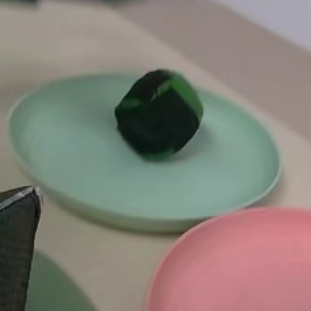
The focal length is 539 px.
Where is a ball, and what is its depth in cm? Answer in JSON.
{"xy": [160, 114], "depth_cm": 37.5}
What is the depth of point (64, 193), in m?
0.32
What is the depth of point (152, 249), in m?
0.32
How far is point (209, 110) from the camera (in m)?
0.45
